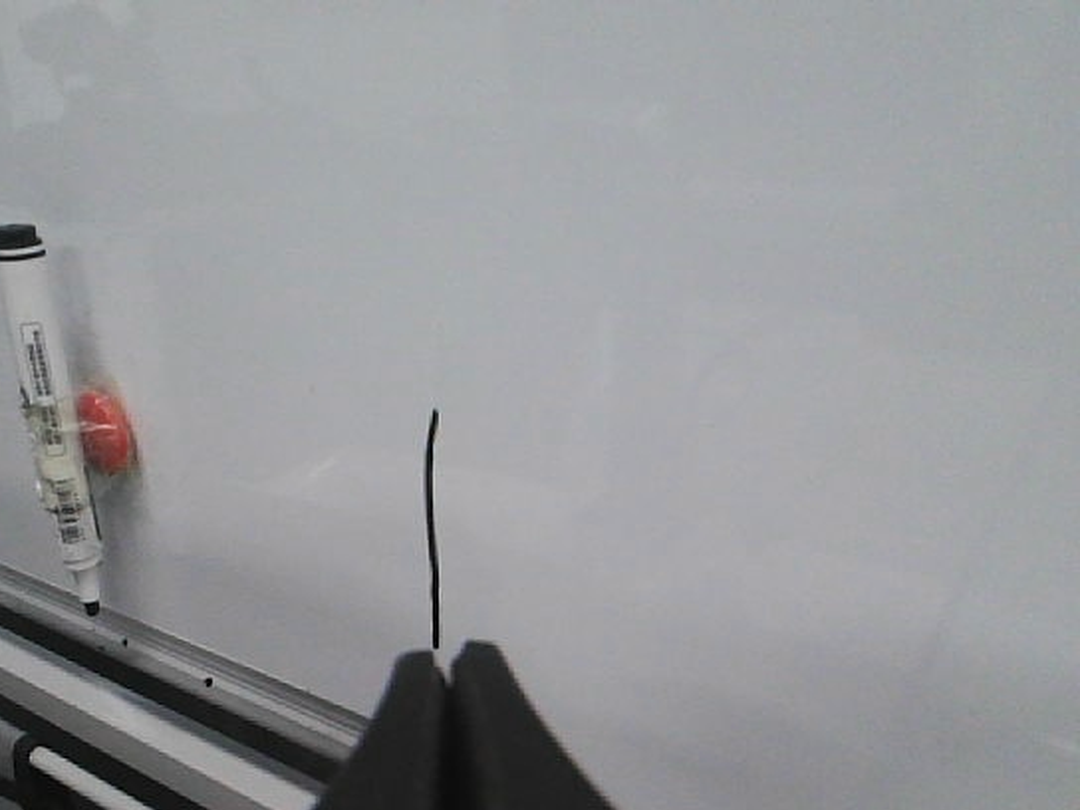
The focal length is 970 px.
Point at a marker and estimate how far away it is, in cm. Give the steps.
Pixel: (50, 411)
Edge pixels: (14, 225), (89, 615)
Size in pixels = sqrt((89 - 14)^2 + (615 - 225)^2) = 397 px
Actual size ≈ 13.9 cm
Distance from the camera = focal length * actual size / size in pixels = 970 * 13.9 / 397 = 34.0 cm
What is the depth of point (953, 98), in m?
0.162
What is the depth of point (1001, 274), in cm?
16.7
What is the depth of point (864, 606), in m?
0.201
